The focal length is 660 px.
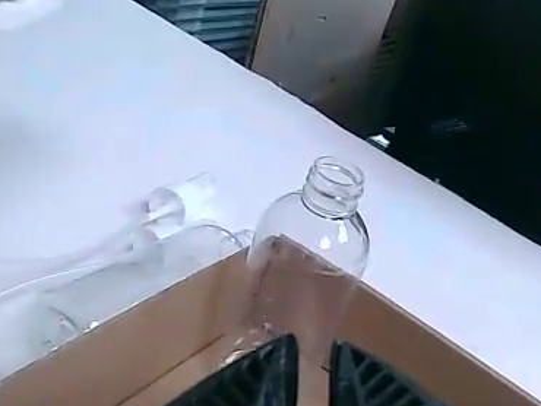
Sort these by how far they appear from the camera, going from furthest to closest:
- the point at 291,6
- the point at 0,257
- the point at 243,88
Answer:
the point at 291,6 → the point at 243,88 → the point at 0,257

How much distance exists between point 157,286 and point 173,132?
172 millimetres

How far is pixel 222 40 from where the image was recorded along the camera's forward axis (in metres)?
1.05

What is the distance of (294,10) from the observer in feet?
3.63

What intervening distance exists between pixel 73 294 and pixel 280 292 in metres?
0.13

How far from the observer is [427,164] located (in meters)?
0.63

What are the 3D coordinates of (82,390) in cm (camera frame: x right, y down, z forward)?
(-6.3, 6.3, 22.5)

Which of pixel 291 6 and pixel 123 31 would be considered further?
pixel 291 6

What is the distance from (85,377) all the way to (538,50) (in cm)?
45.7

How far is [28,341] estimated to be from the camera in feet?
0.93

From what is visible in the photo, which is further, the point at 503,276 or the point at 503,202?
the point at 503,202

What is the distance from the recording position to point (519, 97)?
0.56 meters

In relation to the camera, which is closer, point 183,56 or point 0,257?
point 0,257

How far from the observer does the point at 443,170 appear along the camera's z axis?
62.3 centimetres

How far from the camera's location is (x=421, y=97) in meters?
0.61

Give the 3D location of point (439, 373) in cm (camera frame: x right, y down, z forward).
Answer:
(6.4, 6.4, 24.4)

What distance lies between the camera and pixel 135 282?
1.091 feet

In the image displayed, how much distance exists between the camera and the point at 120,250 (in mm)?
352

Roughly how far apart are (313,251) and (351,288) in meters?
0.02

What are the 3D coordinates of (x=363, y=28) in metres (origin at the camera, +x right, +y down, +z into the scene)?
(0.176, -0.328, 1.264)

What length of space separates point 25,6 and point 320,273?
116 millimetres

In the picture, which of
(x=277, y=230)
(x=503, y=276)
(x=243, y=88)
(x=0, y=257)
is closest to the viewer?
(x=277, y=230)

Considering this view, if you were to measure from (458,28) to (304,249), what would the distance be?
41.7 centimetres
